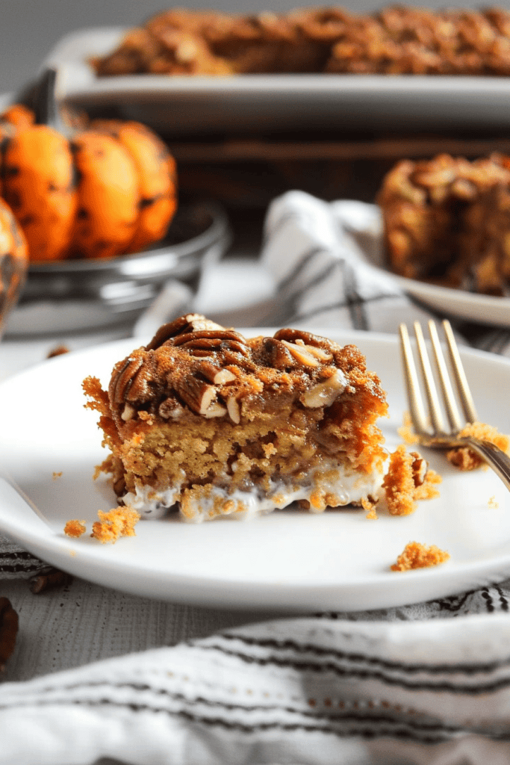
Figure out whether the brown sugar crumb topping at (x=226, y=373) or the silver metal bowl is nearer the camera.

brown sugar crumb topping

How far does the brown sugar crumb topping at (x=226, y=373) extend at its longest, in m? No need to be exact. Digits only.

0.07

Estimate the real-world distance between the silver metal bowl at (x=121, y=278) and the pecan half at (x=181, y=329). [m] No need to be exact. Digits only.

0.13

